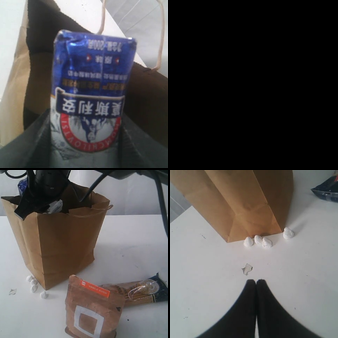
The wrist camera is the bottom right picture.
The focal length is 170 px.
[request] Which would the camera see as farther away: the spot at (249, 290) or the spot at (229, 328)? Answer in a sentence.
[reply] As for the spot at (249, 290) and the spot at (229, 328), the farther away is the spot at (249, 290).
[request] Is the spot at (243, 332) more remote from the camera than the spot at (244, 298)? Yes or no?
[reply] No.
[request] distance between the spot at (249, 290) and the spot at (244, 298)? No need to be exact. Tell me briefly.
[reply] Straight-line distance, the spot at (249, 290) to the spot at (244, 298): 10mm.
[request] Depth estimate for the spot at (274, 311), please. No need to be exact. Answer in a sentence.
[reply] The camera's distance to the spot at (274, 311) comes out to 79mm.
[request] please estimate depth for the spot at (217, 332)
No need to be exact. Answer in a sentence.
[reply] Relative to the camera, the spot at (217, 332) sits at a depth of 62mm.
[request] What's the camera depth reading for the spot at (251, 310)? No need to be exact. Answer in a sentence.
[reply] The distance between the lens and the spot at (251, 310) is 80mm.
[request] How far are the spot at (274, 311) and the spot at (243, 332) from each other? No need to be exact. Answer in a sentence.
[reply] The actual distance between the spot at (274, 311) and the spot at (243, 332) is close to 21mm.
